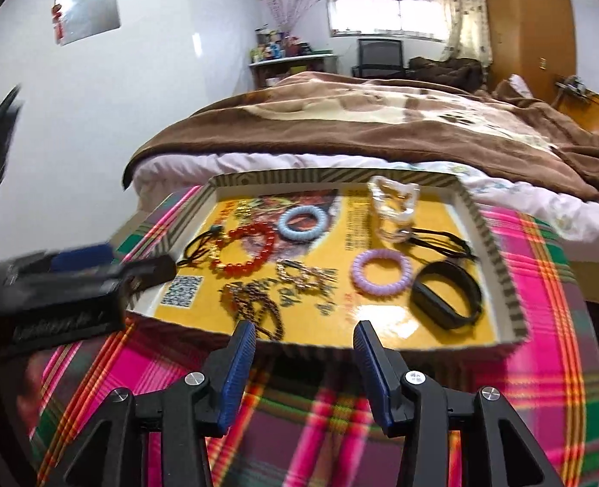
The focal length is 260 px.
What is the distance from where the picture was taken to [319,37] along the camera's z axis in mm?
2041

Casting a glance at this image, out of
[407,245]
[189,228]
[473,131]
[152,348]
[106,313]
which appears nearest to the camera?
[106,313]

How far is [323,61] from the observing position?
1969 mm

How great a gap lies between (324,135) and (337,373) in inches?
22.87

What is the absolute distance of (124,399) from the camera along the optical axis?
0.189ft

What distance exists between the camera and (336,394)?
0.15 metres

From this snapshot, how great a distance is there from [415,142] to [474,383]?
574 mm

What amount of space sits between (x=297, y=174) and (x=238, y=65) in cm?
224.3

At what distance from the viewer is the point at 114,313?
0.273 feet

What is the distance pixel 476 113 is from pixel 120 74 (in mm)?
1772

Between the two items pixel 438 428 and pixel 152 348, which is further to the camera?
pixel 152 348

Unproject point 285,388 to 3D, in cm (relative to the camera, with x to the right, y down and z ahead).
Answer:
(-0.9, 9.8, 16.0)

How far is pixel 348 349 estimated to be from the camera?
0.14m

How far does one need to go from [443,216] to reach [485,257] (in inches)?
3.25

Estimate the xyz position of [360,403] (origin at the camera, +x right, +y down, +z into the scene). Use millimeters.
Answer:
(40, 103, 145)

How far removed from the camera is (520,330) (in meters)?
0.13

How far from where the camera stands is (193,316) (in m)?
0.21

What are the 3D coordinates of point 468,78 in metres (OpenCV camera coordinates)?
(1.403, -1.420, 1.556)

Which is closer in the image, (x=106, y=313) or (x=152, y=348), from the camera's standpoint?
(x=106, y=313)

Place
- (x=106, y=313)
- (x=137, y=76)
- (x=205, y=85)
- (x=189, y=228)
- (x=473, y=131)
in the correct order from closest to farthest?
(x=106, y=313), (x=189, y=228), (x=473, y=131), (x=137, y=76), (x=205, y=85)

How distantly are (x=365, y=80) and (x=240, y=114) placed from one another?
4.116ft

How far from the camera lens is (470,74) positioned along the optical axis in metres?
1.54
